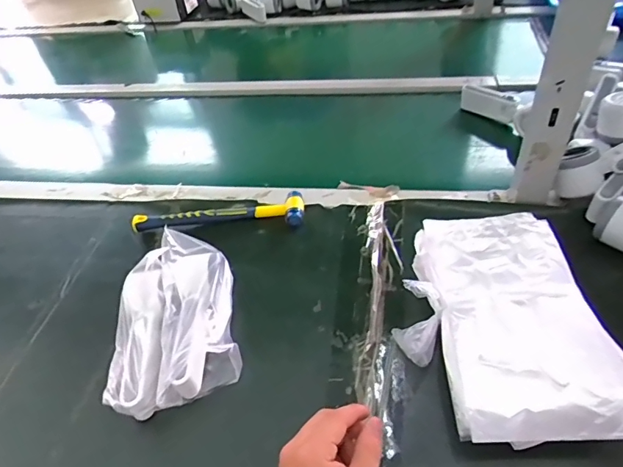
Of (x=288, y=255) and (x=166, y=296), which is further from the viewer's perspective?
(x=288, y=255)

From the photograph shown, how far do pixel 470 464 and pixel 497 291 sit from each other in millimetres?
165

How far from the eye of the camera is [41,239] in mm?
672

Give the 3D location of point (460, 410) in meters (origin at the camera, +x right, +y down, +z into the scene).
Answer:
(0.132, 0.157, 0.405)

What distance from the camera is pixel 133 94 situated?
1.014 meters

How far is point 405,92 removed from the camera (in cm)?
85.8

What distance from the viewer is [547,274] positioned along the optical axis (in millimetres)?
474

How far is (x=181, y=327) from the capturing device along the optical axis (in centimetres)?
48.4

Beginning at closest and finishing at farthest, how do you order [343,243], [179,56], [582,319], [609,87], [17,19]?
[582,319] → [343,243] → [609,87] → [179,56] → [17,19]

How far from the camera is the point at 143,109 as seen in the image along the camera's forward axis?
2079 mm

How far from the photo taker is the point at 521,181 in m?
0.599

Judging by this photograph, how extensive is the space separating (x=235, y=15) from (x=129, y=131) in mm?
1108

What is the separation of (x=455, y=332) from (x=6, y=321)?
55.5cm

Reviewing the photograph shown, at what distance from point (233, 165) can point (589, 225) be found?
5.272 ft

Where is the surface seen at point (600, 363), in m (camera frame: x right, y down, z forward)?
(0.260, 0.117, 0.410)

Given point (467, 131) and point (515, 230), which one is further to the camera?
point (467, 131)

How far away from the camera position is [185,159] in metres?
2.195

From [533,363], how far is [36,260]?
640 mm

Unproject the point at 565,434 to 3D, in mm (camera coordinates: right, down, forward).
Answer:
(213, 169, 383)

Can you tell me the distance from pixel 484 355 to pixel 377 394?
113mm

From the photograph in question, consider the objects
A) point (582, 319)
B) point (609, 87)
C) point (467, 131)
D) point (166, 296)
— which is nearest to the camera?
point (582, 319)

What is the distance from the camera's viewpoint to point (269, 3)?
116.2 cm

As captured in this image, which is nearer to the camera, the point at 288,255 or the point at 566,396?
the point at 566,396
